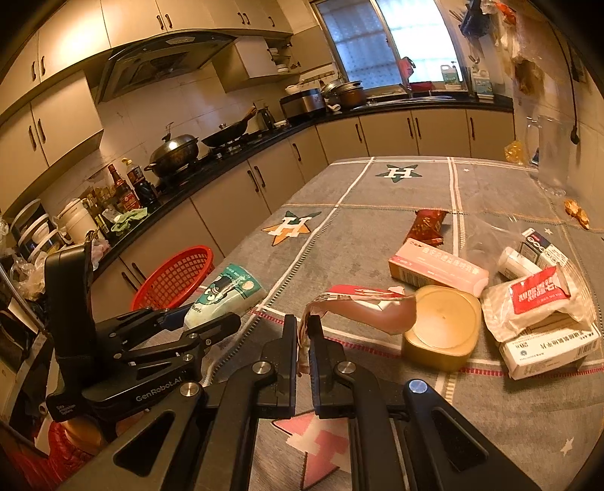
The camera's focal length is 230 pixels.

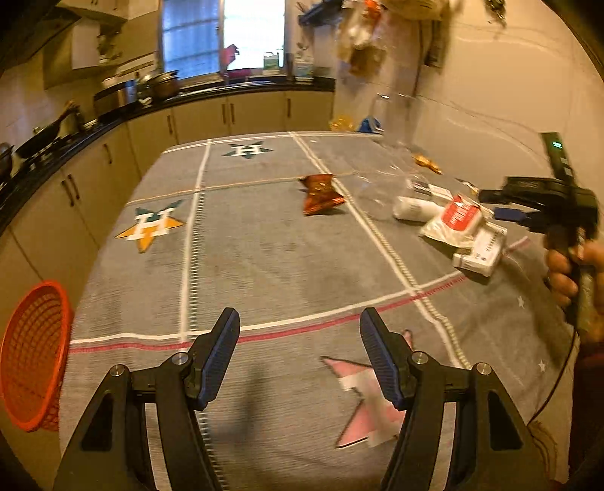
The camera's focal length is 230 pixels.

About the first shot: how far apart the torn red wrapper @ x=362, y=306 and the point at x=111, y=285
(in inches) Roughly 35.5 in in a straight line.
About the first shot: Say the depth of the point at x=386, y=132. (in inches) 50.2 in, roughly.
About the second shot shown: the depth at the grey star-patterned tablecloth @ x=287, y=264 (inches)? It's about 8.7 in away.
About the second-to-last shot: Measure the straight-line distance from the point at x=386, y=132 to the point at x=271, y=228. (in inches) Roughly 52.3 in in a straight line.
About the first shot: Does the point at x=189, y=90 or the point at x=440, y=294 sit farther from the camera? It would be the point at x=189, y=90.
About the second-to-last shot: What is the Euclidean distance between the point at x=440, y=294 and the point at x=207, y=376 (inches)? Around 9.3 in, point to point.
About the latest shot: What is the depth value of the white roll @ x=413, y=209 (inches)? Depth: 10.6 in.
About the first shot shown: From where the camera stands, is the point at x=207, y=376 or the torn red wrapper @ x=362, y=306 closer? The torn red wrapper @ x=362, y=306, it seems.
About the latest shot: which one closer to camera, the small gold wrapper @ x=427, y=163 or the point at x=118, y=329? Closer: the point at x=118, y=329
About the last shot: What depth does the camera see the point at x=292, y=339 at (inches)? That's 6.5 in.
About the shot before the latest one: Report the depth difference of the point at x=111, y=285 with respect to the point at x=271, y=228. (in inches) 9.3 in.
